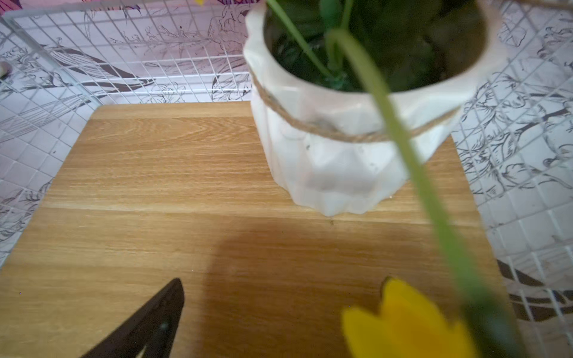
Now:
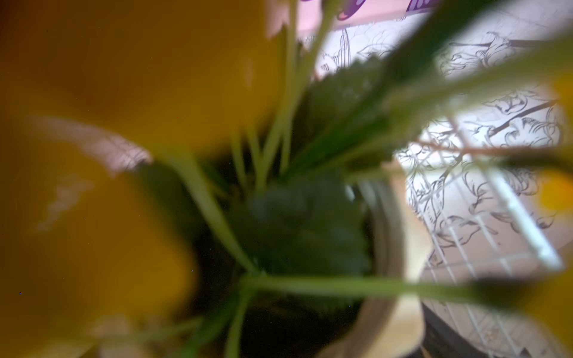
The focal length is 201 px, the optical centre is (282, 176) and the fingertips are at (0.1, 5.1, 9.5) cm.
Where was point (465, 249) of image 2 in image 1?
[530, 192]
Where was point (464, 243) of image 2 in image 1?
[529, 187]
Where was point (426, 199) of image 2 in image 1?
[496, 145]
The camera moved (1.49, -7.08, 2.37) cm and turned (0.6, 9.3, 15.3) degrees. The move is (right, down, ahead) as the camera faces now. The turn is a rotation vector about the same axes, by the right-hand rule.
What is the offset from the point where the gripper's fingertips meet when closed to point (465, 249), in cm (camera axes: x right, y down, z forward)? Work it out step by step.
Same point in image 1: (530, 192)
Lens distortion: small
Without the rotation = (530, 192) rotated by (-0.6, -9.3, -15.3) degrees = (458, 140)
Disparity in y = 140 − 249 = -109 px
Pixels from centre = 140 − 176 = -36 px
Depth = (focal length × move down − pixels from centre × move ahead) ÷ disparity = (201 × (-7.08) − (-36) × 2.37) ÷ (-109) = (-1423.08 − (-85.32)) ÷ (-109) = -1337.76 ÷ (-109) = 12.3 cm
Right of the camera ≈ 11.3 cm
Down from the camera ≈ 4.2 cm
From the fingertips = (right, down, depth) − fingertips = (11.3, 4.2, 12.3) − (0.1, 5.1, 9.5) = (11.2, -0.9, 2.8) cm
Between the fingers? no
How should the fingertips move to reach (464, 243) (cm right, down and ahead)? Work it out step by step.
Same point in image 1: (529, 187)
Lens distortion: small
Without the rotation = (529, 187) rotated by (-0.6, -9.3, -15.3) degrees = (456, 136)
Disparity in y = 136 − 243 = -107 px
Pixels from centre = 136 − 176 = -40 px
Depth = (focal length × move down − pixels from centre × move ahead) ÷ disparity = (201 × (-7.08) − (-40) × 2.37) ÷ (-107) = (-1423.08 − (-94.8)) ÷ (-107) = -1328.28 ÷ (-107) = 12.4 cm
Right of the camera ≈ 11.3 cm
Down from the camera ≈ 3.9 cm
From the fingertips = (right, down, depth) − fingertips = (11.3, 3.9, 12.4) − (0.1, 5.1, 9.5) = (11.2, -1.2, 2.9) cm
Between the fingers? no
